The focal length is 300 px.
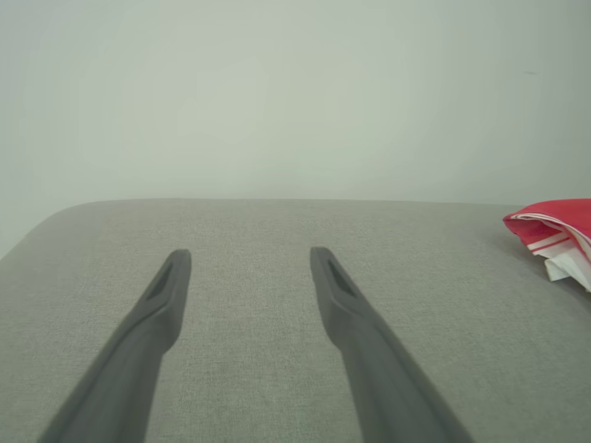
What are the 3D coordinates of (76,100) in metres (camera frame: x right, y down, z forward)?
(-0.451, -0.253, 0.571)

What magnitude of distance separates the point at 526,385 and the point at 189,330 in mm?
294

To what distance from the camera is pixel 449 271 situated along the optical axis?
381 millimetres

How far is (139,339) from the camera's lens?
0.065m

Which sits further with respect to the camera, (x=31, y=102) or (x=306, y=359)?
(x=31, y=102)

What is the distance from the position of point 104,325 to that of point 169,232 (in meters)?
0.166

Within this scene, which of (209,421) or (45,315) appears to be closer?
(209,421)

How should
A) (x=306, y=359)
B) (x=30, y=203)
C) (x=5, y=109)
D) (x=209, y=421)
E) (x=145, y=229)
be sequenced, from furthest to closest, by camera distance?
(x=30, y=203)
(x=5, y=109)
(x=145, y=229)
(x=306, y=359)
(x=209, y=421)

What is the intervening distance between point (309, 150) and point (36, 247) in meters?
0.543

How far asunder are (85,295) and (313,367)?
0.237 m

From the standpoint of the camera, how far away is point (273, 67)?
23.94 inches

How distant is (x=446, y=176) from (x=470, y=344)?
569mm

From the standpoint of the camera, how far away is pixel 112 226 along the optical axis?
40.0 cm

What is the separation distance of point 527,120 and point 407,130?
280 millimetres

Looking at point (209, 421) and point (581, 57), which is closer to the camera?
point (209, 421)

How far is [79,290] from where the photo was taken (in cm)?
28.6

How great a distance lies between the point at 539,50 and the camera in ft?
2.203

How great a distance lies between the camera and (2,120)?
22.06 inches

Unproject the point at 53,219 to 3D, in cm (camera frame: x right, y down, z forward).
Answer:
(-36.9, -0.4, 41.3)

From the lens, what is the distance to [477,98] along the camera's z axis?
2.290 ft

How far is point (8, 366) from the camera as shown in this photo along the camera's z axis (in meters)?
0.207

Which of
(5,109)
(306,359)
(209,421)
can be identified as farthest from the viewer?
(5,109)

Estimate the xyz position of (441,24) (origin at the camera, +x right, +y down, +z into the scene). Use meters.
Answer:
(0.281, -0.382, 0.623)
